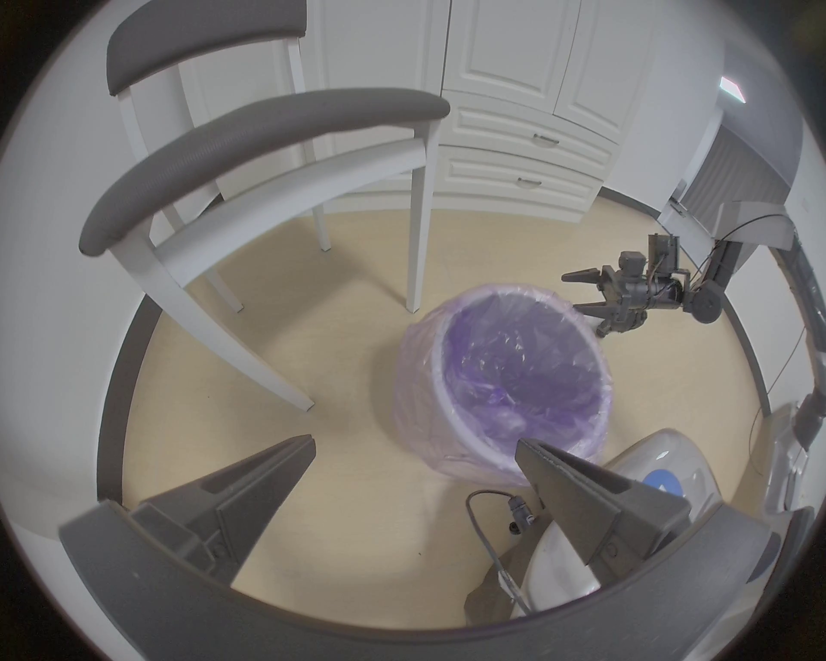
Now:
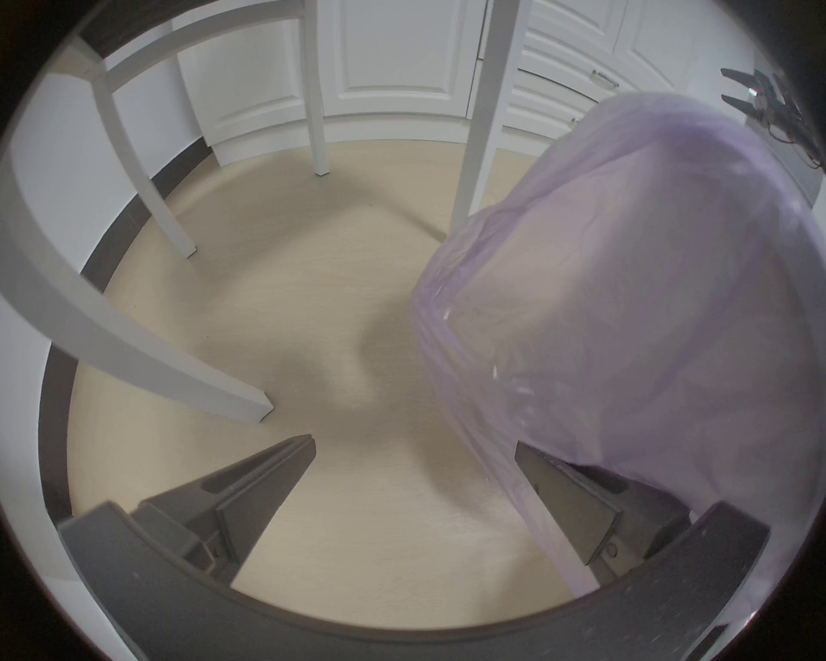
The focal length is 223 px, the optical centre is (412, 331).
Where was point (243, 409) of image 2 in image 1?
[301, 404]
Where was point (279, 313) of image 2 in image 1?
[312, 354]
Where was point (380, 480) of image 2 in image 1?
[369, 437]
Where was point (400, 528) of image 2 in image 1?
[379, 462]
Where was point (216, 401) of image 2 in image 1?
[293, 399]
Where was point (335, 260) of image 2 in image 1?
[341, 321]
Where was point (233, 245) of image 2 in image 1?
[272, 306]
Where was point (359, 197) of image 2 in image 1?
[352, 272]
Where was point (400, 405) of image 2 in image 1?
[378, 400]
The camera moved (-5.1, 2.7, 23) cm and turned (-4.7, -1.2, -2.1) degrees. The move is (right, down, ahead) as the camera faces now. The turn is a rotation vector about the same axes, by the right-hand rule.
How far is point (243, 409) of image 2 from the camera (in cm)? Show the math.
Same point in image 1: (301, 404)
Lens distortion: too large to triangulate
Depth ≈ 16.7 cm
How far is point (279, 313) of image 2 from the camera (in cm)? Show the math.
Same point in image 1: (312, 354)
Lens distortion: too large to triangulate
Depth ≈ 25.6 cm
